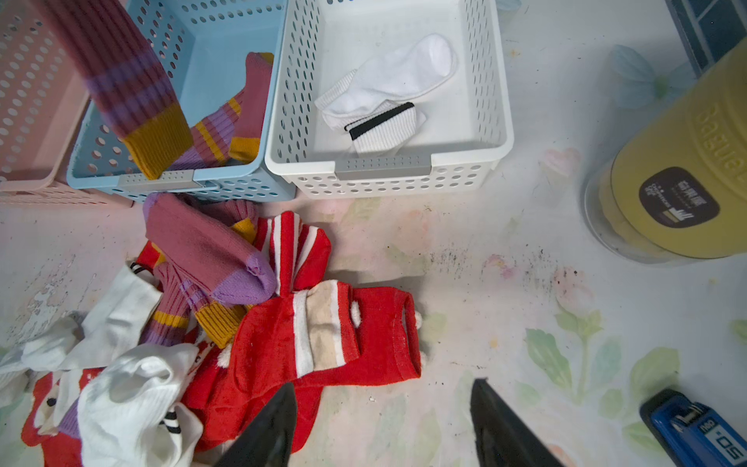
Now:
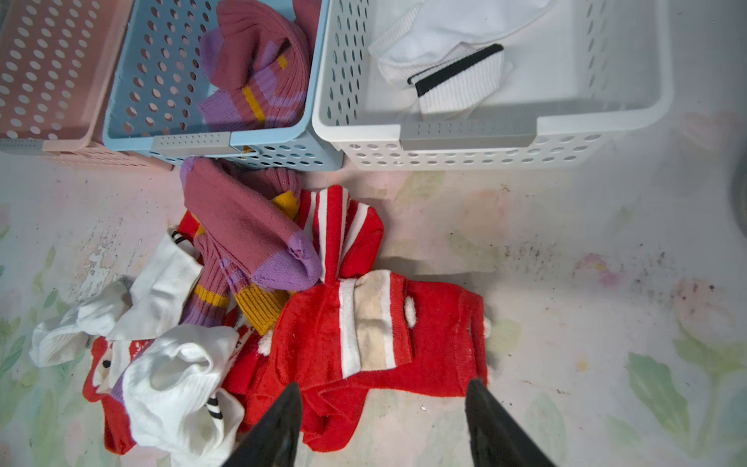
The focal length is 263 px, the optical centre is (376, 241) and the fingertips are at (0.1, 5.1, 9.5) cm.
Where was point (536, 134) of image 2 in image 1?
[431, 165]
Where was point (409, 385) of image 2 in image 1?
[358, 379]
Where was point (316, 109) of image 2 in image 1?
[268, 150]
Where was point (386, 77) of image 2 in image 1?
[329, 125]
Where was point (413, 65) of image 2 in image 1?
[350, 116]
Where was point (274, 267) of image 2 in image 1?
[233, 283]
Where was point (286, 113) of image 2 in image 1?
[243, 154]
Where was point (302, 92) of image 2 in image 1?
[256, 137]
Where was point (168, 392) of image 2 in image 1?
[126, 405]
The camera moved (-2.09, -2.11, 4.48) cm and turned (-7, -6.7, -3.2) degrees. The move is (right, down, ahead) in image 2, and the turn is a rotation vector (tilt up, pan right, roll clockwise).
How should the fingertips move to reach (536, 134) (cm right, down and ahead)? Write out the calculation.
Match in image 1: (431, 165)
Lens distortion: small
With the camera's turn undone = (431, 165) rotated by (7, 6.7, 3.2) degrees = (473, 130)
Parallax in x = 473 - 536 = -63 px
Pixels from centre = 473 - 376 = 97 px
Depth = (focal length · move right - pixels from centre · move ahead) / parallax = (263 · (-2.09) - 97 · 4.48) / (-63) = (-549.67 - 434.56) / (-63) = -984.23 / (-63) = 15.6 cm
Right of the camera ≈ 9.5 cm
Down from the camera ≈ -6.0 cm
From the fingertips = (right, down, depth) - fingertips = (9.5, -6.0, 15.6) - (0.1, 5.1, 9.5) = (9.4, -11.1, 6.1) cm
Between the fingers? no
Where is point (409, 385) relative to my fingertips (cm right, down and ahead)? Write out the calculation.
Match in image 1: (358, 379)
Lens distortion: small
With the camera's turn undone = (358, 379) rotated by (7, 6.7, 3.2) degrees = (383, 340)
Parallax in y = 340 - 385 = -45 px
Pixels from centre = 340 - 241 = 99 px
Depth = (focal length · move down - pixels from centre · move ahead) / parallax = (263 · (-2.11) - 99 · 4.48) / (-45) = (-554.93 - 443.52) / (-45) = -998.45 / (-45) = 22.2 cm
Right of the camera ≈ 2.8 cm
Down from the camera ≈ 11.3 cm
From the fingertips = (right, down, depth) - fingertips = (2.8, 11.3, 22.2) - (0.1, 5.1, 9.5) = (2.7, 6.2, 12.7) cm
Between the fingers? no
